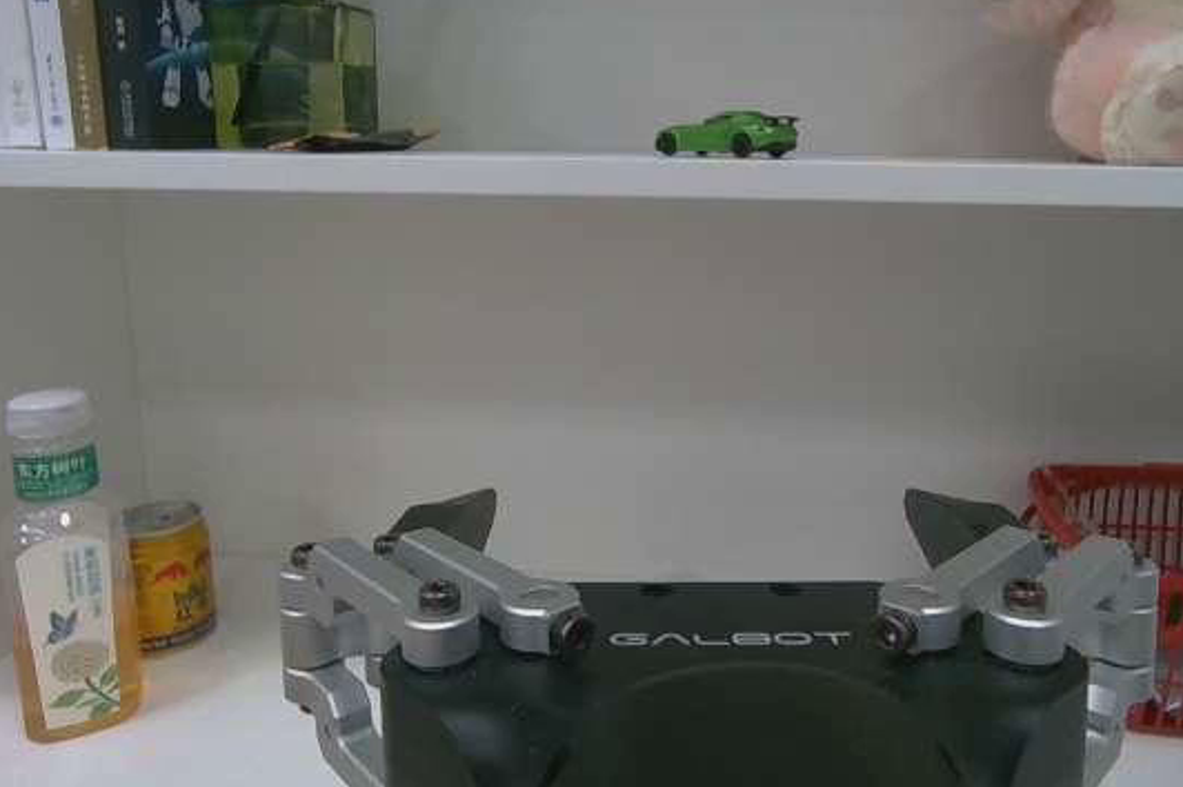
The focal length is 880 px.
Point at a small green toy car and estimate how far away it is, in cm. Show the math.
Pixel: (726, 136)
Endpoints: (659, 133), (797, 136)
Span in the image = sqrt((797 - 659)**2 + (136 - 133)**2) = 138 px
True span ~ 7.7 cm
Distance = focal length * true span / span in the image = 880 * 7.7 / 138 = 49.1 cm
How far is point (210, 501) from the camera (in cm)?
73.6
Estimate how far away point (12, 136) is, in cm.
49.6
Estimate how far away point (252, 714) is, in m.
0.542
